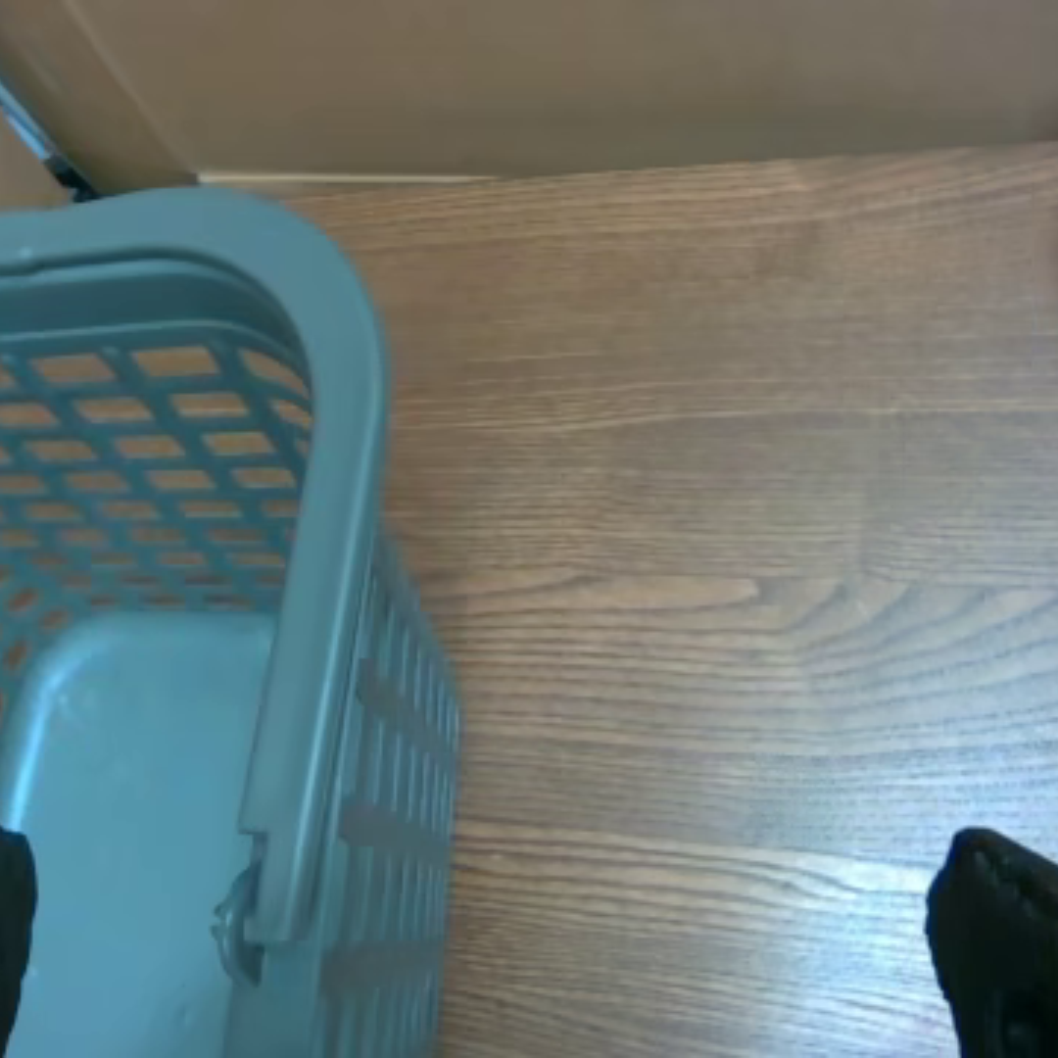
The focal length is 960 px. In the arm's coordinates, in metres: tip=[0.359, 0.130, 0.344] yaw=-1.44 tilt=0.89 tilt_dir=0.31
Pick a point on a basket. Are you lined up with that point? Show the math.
Basket: pixel (321, 530)
Going straight down, the gripper lands at: (641, 937)
Error right in the image: about -0.046 m
Error up in the image: about 0.072 m
Image right, in the arm's axes = (cos(yaw), sin(yaw)) = (cos(-1.44), sin(-1.44)) = (0.130, -0.991)
Image up, in the arm's axes = (-sin(yaw), cos(yaw)) = (0.991, 0.130)
Move = error right * image right + error up * image up = -0.046 * (0.130, -0.991) + 0.072 * (0.991, 0.130) = (0.065, 0.055) m
New position = tip + move = (0.359, 0.130) + (0.065, 0.055) = (0.424, 0.185) m
Length of the move = sqrt(0.065^2 + 0.055^2) = 0.085 m
Lined up (within 0.02 m)? 0.085 >= 0.02, so no
